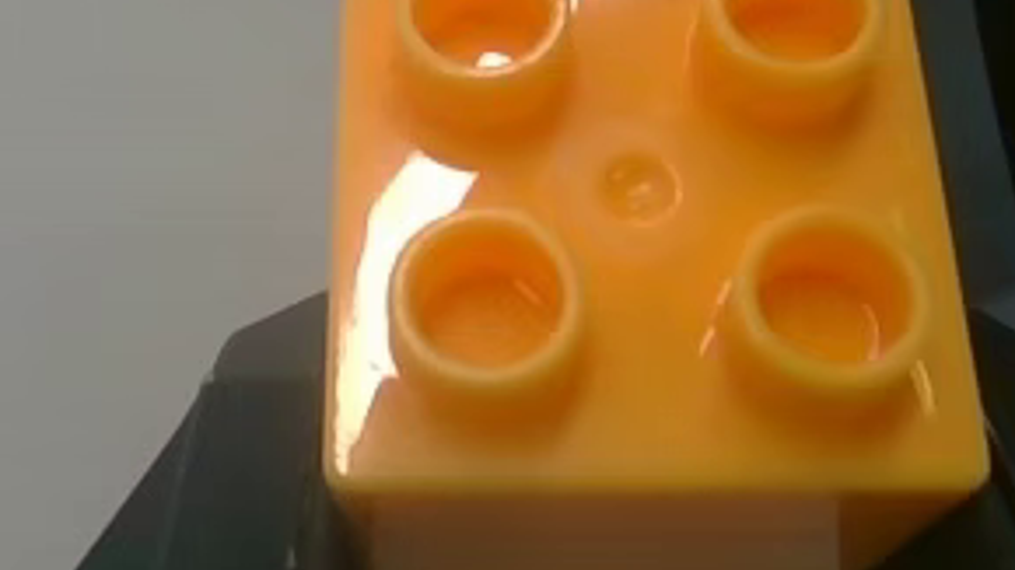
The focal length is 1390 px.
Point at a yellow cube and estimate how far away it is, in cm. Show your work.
Pixel: (652, 257)
Edge pixels: (332, 287), (958, 268)
Span in pixels = sqrt((958 - 332)^2 + (287 - 268)^2) = 626 px
Physical span ≈ 3.4 cm
Distance from the camera = focal length * physical span / span in pixels = 1390 * 3.4 / 626 = 7.5 cm
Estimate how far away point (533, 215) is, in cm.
7.5
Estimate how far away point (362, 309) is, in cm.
7.4
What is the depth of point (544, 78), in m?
0.076
